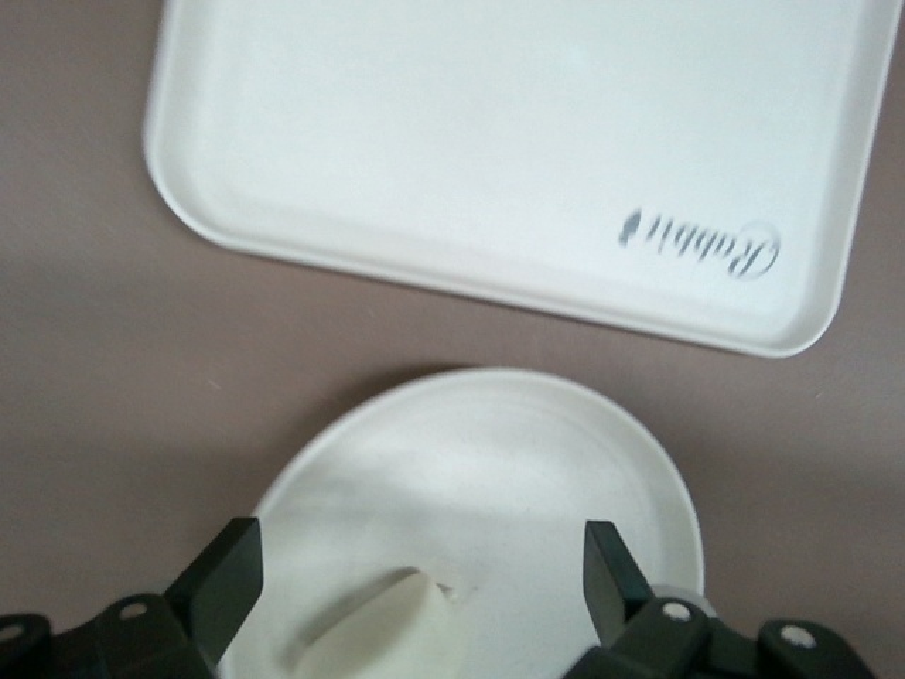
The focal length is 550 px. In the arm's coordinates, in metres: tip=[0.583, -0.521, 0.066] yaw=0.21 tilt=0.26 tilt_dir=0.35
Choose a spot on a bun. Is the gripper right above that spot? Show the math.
Bun: pixel (389, 637)
Where the gripper would land: (390, 483)
Error right in the image ≈ -0.004 m
Error up in the image ≈ -0.061 m
Image right, in the arm's axes = (cos(yaw), sin(yaw)) = (cos(0.21), sin(0.21)) = (0.978, 0.208)
Image up, in the arm's axes = (-sin(yaw), cos(yaw)) = (-0.208, 0.978)
Move = error right · image right + error up · image up = -0.004 · (0.978, 0.208) + (-0.061) · (-0.208, 0.978) = (0.009, -0.060) m
Goal = tip + move = (0.583, -0.521) + (0.009, -0.060) = (0.592, -0.581) m
Distance to move = √(0.009² + (-0.060)²) = 0.061 m
Lined up (within 0.02 m)? 0.061 ≥ 0.02, so no
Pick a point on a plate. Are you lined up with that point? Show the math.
Plate: pixel (481, 467)
Where the gripper would land: (390, 483)
Error right in the image ≈ 0.041 m
Error up in the image ≈ 0.002 m
Image right, in the arm's axes = (cos(yaw), sin(yaw)) = (cos(0.21), sin(0.21)) = (0.978, 0.208)
Image up, in the arm's axes = (-sin(yaw), cos(yaw)) = (-0.208, 0.978)
Move = error right · image right + error up · image up = 0.041 · (0.978, 0.208) + 0.002 · (-0.208, 0.978) = (0.040, 0.010) m
Goal = tip + move = (0.583, -0.521) + (0.040, 0.010) = (0.623, -0.511) m
Distance to move = √(0.040² + 0.010²) = 0.041 m
Lined up (within 0.02 m)? 0.041 ≥ 0.02, so no
